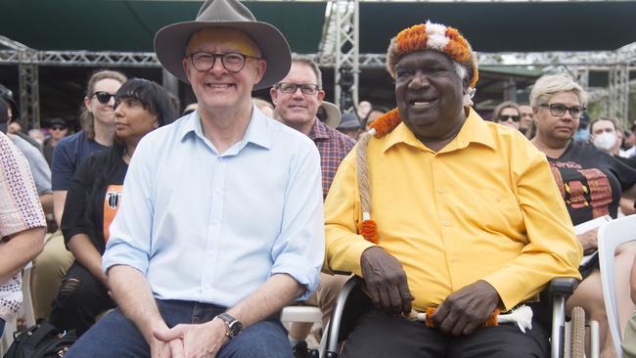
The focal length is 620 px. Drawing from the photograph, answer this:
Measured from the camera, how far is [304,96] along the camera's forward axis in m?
3.85

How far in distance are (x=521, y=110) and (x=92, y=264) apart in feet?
17.6

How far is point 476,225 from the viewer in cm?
250

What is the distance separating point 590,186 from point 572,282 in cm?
144

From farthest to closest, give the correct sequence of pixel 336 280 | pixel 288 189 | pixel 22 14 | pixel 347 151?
pixel 22 14 → pixel 347 151 → pixel 336 280 → pixel 288 189

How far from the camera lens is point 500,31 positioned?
43.1 feet

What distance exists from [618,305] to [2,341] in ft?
9.13

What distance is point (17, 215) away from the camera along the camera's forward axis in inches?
93.0

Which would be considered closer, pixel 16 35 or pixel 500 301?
pixel 500 301

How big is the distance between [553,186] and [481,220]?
34cm

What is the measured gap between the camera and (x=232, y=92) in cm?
242

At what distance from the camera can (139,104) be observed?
3.38 m

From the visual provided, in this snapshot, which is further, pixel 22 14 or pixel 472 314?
pixel 22 14

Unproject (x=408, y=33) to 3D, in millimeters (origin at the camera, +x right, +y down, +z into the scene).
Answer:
(384, -616, 2609)

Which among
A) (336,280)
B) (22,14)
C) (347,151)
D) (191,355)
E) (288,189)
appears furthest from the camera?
(22,14)

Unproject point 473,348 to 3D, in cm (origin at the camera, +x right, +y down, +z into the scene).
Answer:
(57, 63, 227)

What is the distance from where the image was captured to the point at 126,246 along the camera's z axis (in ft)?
7.64

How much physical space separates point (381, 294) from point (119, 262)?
0.99 meters

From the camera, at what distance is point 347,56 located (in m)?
10.8

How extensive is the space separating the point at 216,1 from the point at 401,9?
9.89 metres

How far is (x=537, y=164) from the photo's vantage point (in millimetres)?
2541

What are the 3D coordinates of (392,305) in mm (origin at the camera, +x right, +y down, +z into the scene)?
(286, 484, 2352)

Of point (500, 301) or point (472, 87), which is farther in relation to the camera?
point (472, 87)
